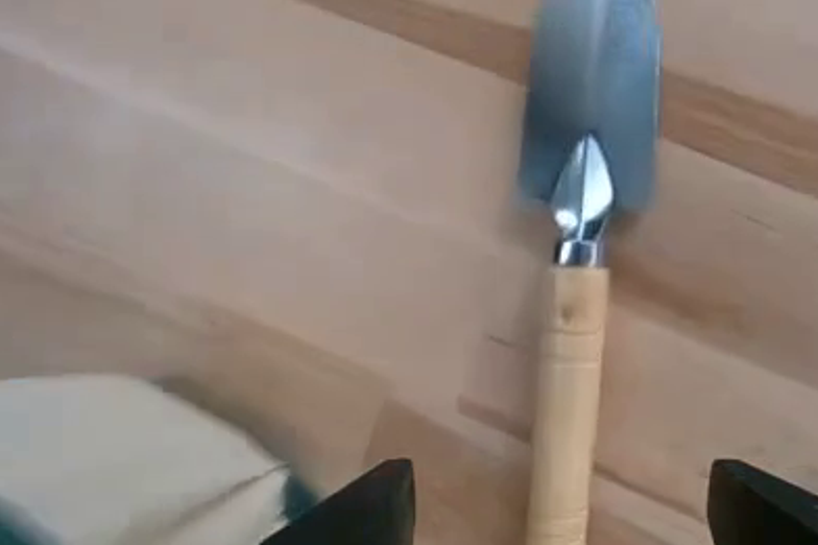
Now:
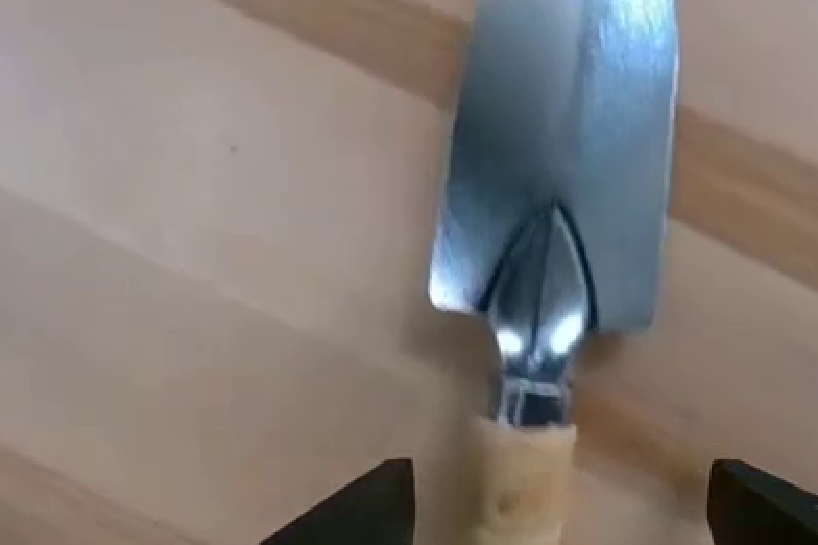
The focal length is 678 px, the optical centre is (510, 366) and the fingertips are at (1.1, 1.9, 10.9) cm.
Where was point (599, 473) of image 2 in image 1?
[634, 310]
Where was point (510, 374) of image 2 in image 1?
[566, 239]
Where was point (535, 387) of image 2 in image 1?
[580, 242]
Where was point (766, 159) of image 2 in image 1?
[716, 94]
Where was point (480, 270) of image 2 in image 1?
[545, 174]
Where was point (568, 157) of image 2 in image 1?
[596, 102]
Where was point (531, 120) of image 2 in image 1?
[571, 83]
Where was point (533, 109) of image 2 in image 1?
[572, 77]
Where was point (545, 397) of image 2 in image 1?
[586, 246]
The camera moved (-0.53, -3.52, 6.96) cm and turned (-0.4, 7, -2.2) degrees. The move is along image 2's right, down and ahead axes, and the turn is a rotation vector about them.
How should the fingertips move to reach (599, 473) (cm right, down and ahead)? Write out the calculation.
In image 1: (634, 310)
Lens distortion: small
With the camera's turn undone = (634, 310) rotated by (0.4, -7, 2.2) degrees = (552, 309)
Parallax in y = 309 - 473 = -164 px
Pixels from centre = 309 - 366 = -57 px
Depth = (focal length * move down - pixels from centre * move ahead) / parallax = (678 * (-3.52) - (-57) * 6.96) / (-164) = (-2386.56 - (-396.72)) / (-164) = -1989.84 / (-164) = 12.1 cm
Right of the camera = (x - centre x) * depth / focal length = (599 - 510) * 12.1 / 678 = 1.6 cm
Down from the camera = (y - centre y) * depth / focal length = (473 - 366) * 12.1 / 678 = 1.9 cm
Offset = (right, down, depth) - fingertips = (1.6, 1.9, 12.1) - (1.1, 1.9, 10.9) = (0.5, 0.0, 1.2) cm
Is that point where the fingertips would close? maybe
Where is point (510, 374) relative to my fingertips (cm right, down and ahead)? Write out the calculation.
In image 1: (566, 239)
Lens distortion: small
With the camera's turn undone = (566, 239) rotated by (0.4, -7, 2.2) degrees = (488, 235)
Parallax in y = 235 - 374 = -139 px
Pixels from centre = 235 - 366 = -131 px
Depth = (focal length * move down - pixels from centre * move ahead) / parallax = (678 * (-3.52) - (-131) * 6.96) / (-139) = (-2386.56 - (-911.76)) / (-139) = -1474.8 / (-139) = 10.6 cm
Right of the camera = (x - centre x) * depth / focal length = (510 - 510) * 10.6 / 678 = 0.0 cm
Down from the camera = (y - centre y) * depth / focal length = (374 - 366) * 10.6 / 678 = 0.1 cm
Offset = (right, down, depth) - fingertips = (0.0, 0.1, 10.6) - (1.1, 1.9, 10.9) = (-1.1, -1.8, -0.3) cm
Is that point where the fingertips would close? maybe
